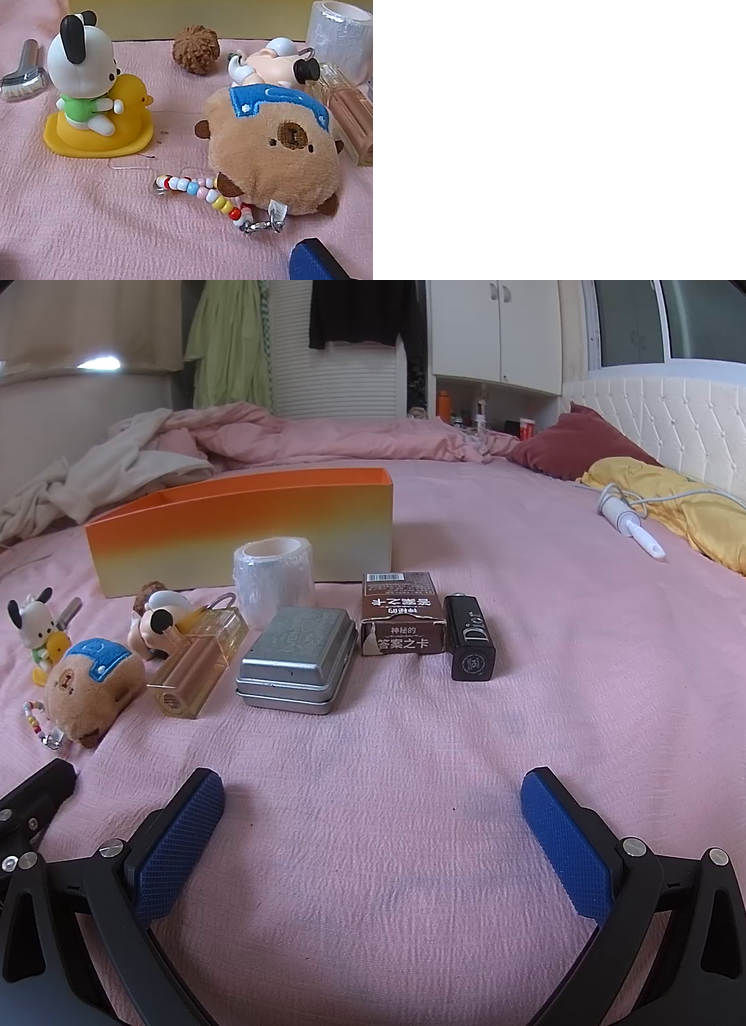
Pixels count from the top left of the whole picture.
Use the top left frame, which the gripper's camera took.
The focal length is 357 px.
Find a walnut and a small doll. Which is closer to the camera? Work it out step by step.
Walnut: pixel (196, 49), depth ≈ 18.5 cm
Small doll: pixel (274, 60), depth ≈ 15.4 cm
Depths: 15.4 < 18.5
Closer to the camera: small doll
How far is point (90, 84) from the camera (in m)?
0.130
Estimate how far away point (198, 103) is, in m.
0.172
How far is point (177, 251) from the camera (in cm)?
10.8
